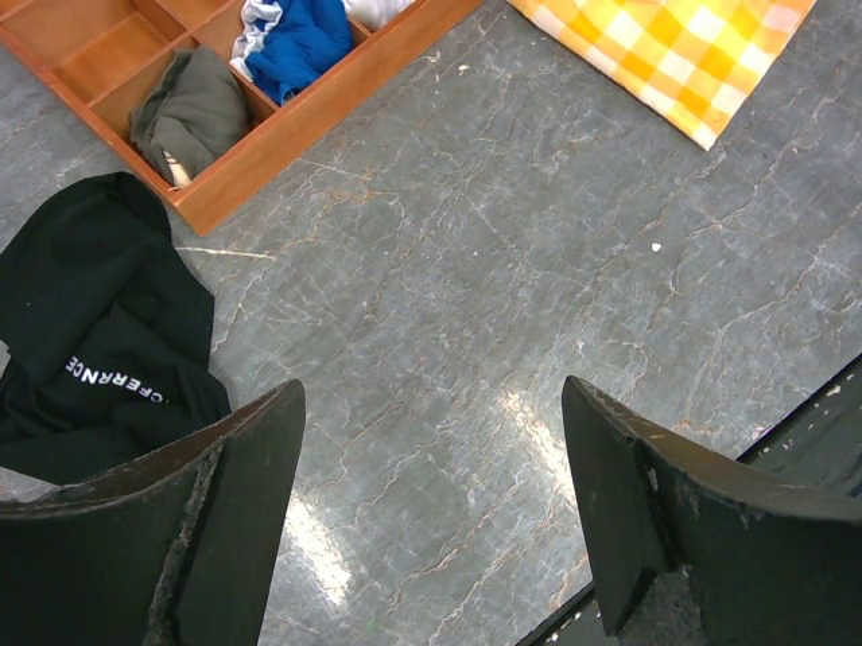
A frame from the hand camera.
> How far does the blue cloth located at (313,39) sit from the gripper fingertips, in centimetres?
Around 30 centimetres to the blue cloth located at (313,39).
